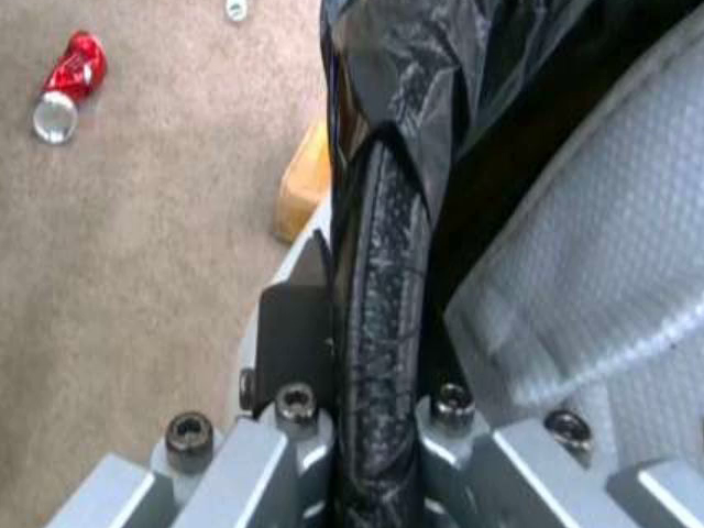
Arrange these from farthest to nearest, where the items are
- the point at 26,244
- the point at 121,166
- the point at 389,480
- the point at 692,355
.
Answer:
1. the point at 121,166
2. the point at 26,244
3. the point at 692,355
4. the point at 389,480

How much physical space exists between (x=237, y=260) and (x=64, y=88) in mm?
265

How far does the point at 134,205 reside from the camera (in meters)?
0.648

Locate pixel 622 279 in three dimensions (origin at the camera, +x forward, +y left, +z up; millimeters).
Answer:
(164, -76, -3)

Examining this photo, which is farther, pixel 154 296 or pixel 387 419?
pixel 154 296

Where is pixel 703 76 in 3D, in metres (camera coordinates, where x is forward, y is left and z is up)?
(0.146, -0.087, 0.035)

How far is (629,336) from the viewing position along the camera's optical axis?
0.162 m

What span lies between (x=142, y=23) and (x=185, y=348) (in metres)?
0.427

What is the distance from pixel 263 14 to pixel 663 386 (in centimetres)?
91.4

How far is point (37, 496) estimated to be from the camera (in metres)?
0.459

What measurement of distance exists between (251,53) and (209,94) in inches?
4.86

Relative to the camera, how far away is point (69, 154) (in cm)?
63.6

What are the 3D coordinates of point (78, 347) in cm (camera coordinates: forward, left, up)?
(53.7, 29.0, -6.6)

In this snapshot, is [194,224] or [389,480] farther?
[194,224]

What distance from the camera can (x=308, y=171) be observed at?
0.712m

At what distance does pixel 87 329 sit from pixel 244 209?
0.821 feet

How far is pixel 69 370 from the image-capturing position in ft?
1.714

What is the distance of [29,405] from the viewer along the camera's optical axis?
0.489 meters

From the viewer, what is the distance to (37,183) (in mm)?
597

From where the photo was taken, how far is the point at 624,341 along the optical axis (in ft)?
0.535

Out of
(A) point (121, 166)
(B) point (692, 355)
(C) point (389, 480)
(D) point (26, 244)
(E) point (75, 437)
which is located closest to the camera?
(C) point (389, 480)

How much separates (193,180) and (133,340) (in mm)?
204
